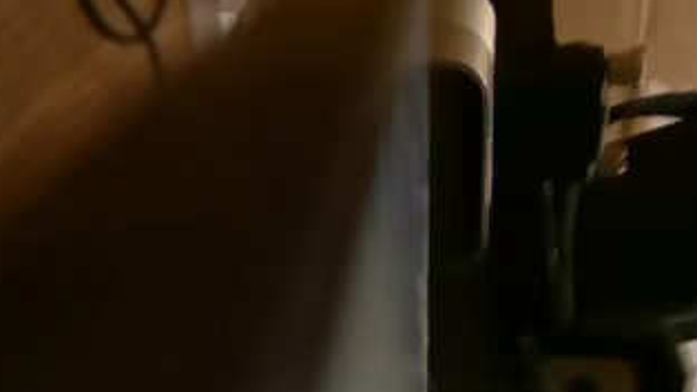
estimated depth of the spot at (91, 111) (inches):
12.6
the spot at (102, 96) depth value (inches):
13.3
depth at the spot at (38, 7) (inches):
11.0
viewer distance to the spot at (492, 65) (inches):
4.3
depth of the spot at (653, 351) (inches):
5.5
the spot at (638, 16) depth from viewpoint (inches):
34.0
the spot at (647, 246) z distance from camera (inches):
7.4
